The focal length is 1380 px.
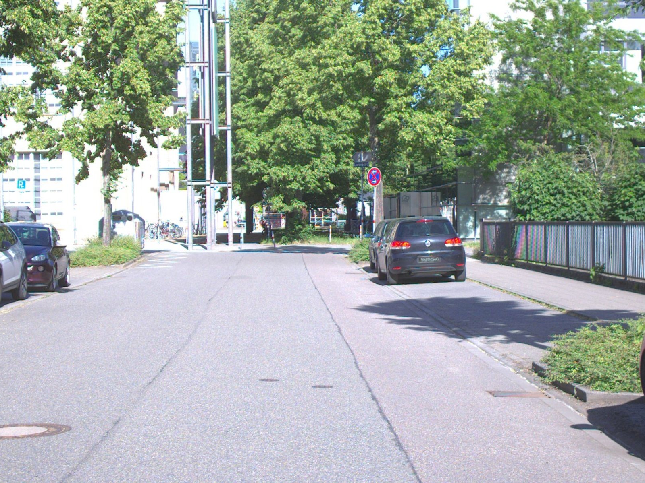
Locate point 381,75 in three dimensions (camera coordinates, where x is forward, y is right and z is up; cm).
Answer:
(4571, 197, 548)

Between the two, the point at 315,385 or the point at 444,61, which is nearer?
the point at 315,385

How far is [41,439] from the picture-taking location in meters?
9.33

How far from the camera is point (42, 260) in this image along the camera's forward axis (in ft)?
94.2

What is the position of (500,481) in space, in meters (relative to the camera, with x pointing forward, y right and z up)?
(7.88, 1.02, -1.36)

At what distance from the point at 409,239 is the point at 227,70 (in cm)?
3460

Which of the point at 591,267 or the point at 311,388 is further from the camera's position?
the point at 591,267

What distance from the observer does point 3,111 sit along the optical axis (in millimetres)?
22489

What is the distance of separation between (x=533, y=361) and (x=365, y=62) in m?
31.8

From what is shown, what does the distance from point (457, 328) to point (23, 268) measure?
9651 mm

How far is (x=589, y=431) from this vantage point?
9.82 metres

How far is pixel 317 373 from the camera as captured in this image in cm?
1330

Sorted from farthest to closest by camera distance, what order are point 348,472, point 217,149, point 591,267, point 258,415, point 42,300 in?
point 217,149, point 591,267, point 42,300, point 258,415, point 348,472

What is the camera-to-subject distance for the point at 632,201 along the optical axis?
36896 mm

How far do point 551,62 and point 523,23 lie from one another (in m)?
2.20

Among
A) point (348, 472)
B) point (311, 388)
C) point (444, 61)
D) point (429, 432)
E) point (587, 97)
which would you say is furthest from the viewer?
point (587, 97)

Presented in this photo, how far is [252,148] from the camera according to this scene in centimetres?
6764

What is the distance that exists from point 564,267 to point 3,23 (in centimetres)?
1490

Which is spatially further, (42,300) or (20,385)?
(42,300)

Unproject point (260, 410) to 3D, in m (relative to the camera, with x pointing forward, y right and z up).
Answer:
(10.79, -0.49, -1.31)

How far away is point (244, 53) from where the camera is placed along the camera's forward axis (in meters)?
69.9

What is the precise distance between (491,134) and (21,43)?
4307 cm

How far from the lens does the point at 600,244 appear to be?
28420 mm
